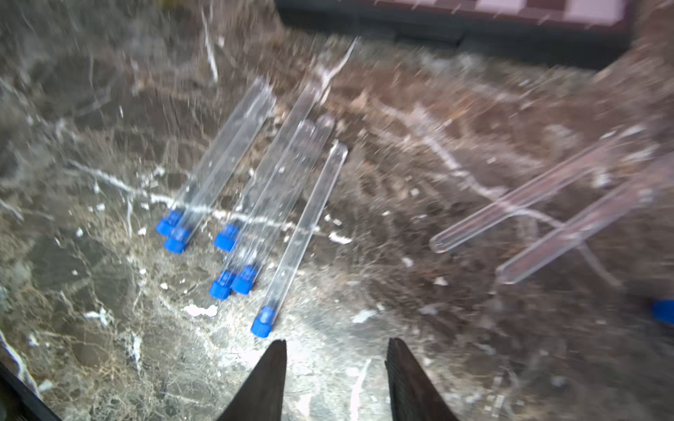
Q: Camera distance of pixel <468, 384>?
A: That's 6.8 inches.
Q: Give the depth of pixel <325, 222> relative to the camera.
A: Roughly 8.0 inches from the viewpoint.
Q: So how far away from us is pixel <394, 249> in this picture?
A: Pixel <394, 249> sits about 7.7 inches away.
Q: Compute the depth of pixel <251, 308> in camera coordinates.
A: It's roughly 7.9 inches from the lens.
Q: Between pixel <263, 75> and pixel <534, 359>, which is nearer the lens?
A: The closer one is pixel <534, 359>.
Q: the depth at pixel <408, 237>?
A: That's 7.7 inches.
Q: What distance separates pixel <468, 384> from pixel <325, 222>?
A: About 6.2 inches, straight-line.
